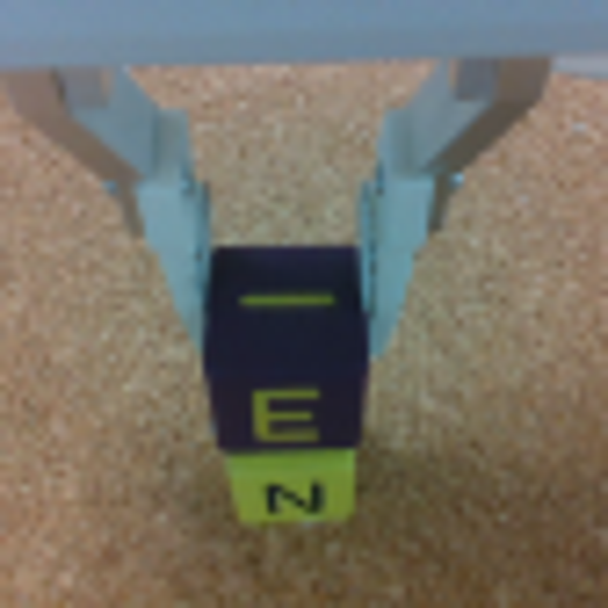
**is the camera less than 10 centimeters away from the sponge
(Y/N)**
not in view

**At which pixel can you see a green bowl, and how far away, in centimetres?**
not found

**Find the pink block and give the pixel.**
not in frame

**What's the depth to the purple block? (in centimetres) Round it. Number only.**
17

**At which pixel can you see a yellow block, and how far away, in centimetres?**
(300, 474), 19 centimeters

